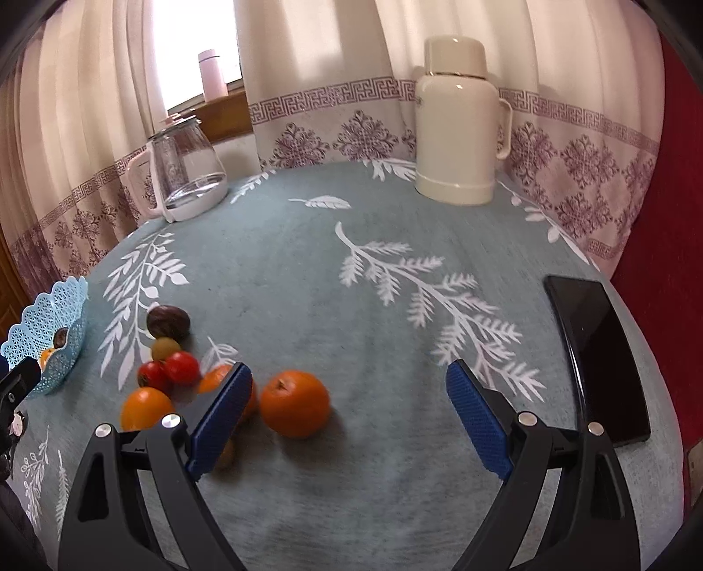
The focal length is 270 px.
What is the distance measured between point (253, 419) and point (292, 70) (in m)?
0.636

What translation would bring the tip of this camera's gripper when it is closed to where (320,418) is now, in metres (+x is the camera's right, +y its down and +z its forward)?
(-0.016, 0.033, 0.004)

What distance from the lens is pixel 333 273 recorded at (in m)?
0.251

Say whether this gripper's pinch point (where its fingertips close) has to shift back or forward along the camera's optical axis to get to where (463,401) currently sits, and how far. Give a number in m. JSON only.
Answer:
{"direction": "back", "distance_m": 0.037}

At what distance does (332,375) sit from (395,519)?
101mm

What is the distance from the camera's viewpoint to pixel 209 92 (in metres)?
0.493

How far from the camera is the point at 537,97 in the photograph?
0.350 m

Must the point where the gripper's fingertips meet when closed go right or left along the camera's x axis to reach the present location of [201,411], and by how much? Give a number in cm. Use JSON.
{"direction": "left", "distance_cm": 5.0}

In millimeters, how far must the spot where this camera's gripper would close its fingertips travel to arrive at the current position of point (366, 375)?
45

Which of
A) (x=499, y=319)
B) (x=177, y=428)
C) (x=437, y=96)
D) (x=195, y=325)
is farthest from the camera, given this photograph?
(x=437, y=96)

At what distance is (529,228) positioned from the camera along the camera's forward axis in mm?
274

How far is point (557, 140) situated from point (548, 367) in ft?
2.202

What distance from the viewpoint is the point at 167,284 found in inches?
10.87

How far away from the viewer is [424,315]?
200 mm

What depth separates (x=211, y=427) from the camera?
0.070 metres

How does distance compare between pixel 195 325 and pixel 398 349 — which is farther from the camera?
pixel 195 325

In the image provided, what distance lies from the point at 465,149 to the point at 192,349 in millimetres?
384

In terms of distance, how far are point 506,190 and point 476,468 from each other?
41.3 centimetres

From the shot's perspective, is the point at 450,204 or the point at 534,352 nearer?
the point at 534,352

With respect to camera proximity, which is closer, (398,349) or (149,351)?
(398,349)

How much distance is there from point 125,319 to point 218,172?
36.2cm

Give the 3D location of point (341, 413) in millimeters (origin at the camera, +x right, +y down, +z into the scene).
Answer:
(-5, 74, 150)

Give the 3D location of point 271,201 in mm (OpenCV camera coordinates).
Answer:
(-124, -141, 406)

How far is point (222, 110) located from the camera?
1.697ft

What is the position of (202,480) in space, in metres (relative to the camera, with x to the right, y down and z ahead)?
(-0.088, 0.115, 0.115)

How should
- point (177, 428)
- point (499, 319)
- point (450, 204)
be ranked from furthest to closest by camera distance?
1. point (450, 204)
2. point (499, 319)
3. point (177, 428)

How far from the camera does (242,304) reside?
236 mm
